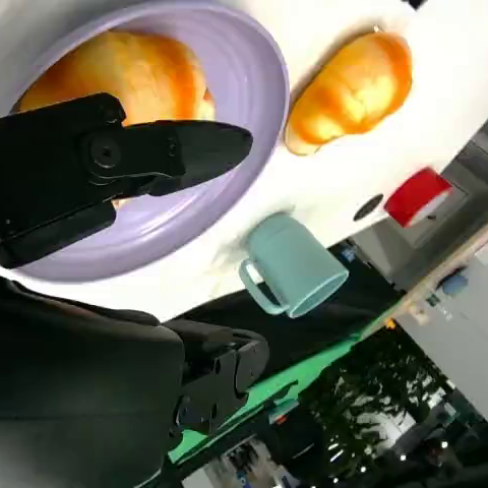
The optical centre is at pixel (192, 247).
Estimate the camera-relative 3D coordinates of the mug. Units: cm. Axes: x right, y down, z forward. (11.2, 2.7, 40.8)
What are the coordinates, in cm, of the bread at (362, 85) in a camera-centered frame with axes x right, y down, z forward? (11.6, -11.1, 27.1)
